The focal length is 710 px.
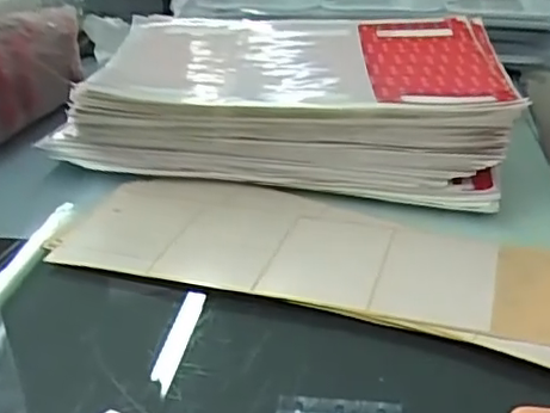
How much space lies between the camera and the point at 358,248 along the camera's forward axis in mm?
451

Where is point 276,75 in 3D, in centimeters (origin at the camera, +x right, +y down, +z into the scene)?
(0.1, -9.9, 53.9)

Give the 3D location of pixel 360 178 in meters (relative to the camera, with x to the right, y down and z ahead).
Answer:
(0.061, -0.020, 0.498)

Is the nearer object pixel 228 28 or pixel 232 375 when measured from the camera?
pixel 232 375

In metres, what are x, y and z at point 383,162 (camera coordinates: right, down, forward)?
(0.076, -0.031, 0.493)

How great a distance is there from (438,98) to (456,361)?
20.0cm

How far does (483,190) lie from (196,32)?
0.31 metres

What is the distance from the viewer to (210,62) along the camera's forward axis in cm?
58.7

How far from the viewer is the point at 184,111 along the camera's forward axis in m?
0.49

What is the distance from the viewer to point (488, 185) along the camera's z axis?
482 millimetres

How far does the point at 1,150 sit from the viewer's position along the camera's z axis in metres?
0.57

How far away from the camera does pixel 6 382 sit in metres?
1.26

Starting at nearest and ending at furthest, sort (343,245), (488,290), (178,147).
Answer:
(488,290) < (343,245) < (178,147)

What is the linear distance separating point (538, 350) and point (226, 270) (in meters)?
0.18

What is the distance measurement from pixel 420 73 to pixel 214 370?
0.985 ft

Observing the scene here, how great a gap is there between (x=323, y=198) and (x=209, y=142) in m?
0.09

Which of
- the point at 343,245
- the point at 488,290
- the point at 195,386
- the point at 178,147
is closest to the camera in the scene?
the point at 195,386

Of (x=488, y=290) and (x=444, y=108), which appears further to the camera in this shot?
(x=444, y=108)

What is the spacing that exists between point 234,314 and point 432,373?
0.11 m

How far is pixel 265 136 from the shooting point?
50.0 cm

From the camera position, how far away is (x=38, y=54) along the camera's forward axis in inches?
24.72

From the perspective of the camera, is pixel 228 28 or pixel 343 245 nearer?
pixel 343 245

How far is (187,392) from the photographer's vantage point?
1.131 feet
